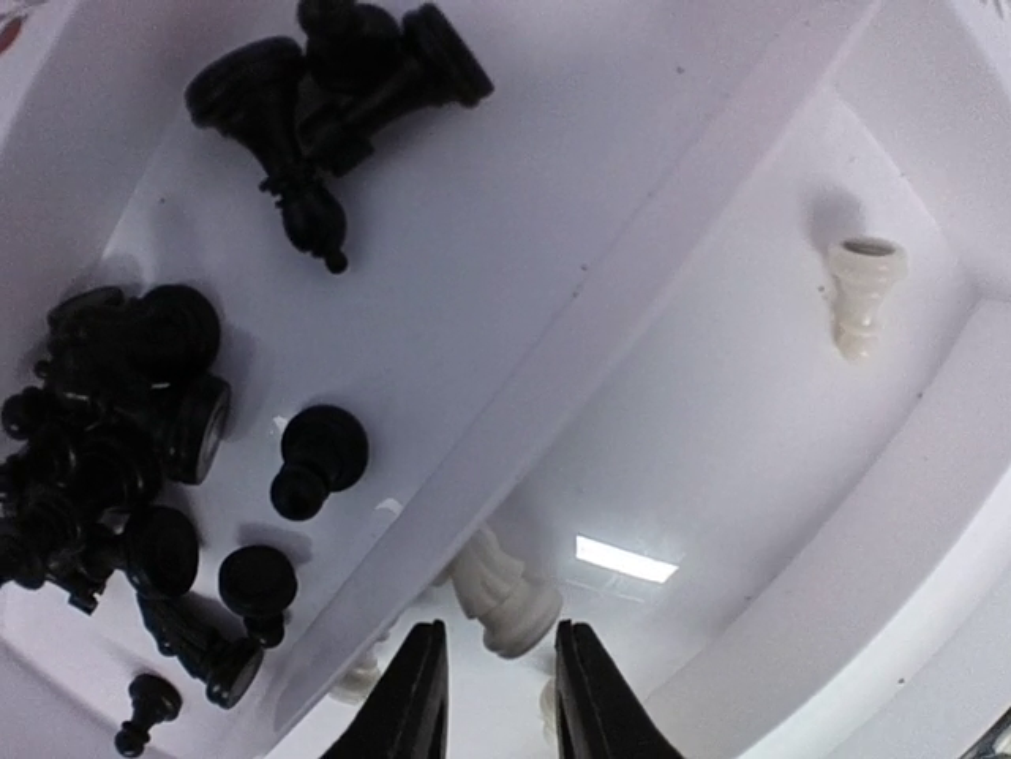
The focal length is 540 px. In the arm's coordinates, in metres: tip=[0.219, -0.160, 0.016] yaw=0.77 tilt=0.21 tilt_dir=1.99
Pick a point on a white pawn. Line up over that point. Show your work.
White pawn: pixel (869, 264)
Where the gripper would land: (502, 645)
Offset right in the image ~ 0.065 m
Offset up in the image ~ 0.072 m
Image right, in the arm's axes = (cos(yaw), sin(yaw)) = (cos(0.77), sin(0.77)) = (0.718, 0.696)
Image up, in the arm's axes = (-sin(yaw), cos(yaw)) = (-0.696, 0.718)
Move = offset right * image right + offset up * image up = 0.065 * (0.718, 0.696) + 0.072 * (-0.696, 0.718) = (-0.003, 0.097) m
Target = tip + move = (0.219, -0.160) + (-0.003, 0.097) = (0.216, -0.063) m
Length of the move = sqrt((-0.003)**2 + 0.097**2) = 0.097 m
Lined up before the move (within 0.02 m)? 0.097 >= 0.02, so no
